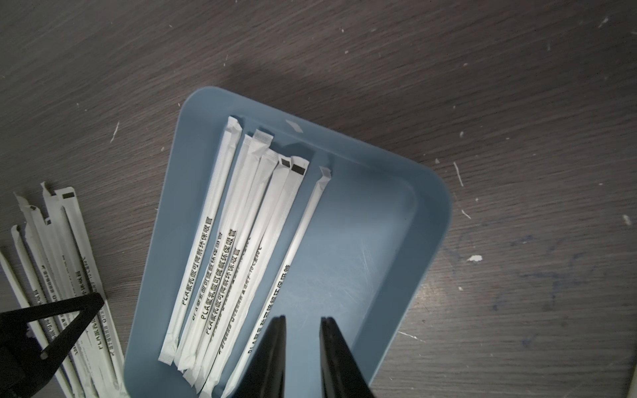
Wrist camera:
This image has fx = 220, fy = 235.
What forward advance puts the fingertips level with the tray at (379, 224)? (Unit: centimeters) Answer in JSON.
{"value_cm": 7.8}
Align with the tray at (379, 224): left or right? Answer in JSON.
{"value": "right"}
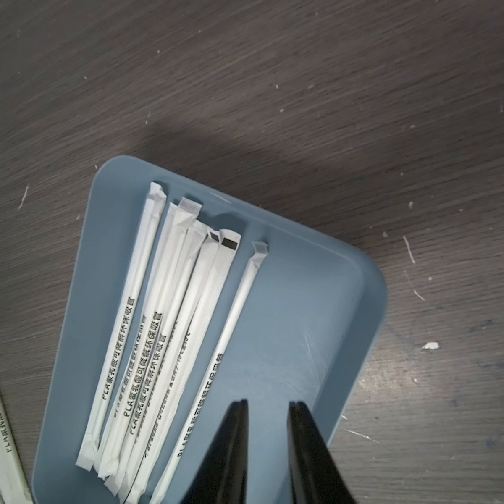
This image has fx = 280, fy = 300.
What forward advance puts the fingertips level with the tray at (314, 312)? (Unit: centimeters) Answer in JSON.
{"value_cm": 8.6}
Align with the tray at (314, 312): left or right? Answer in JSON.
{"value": "right"}
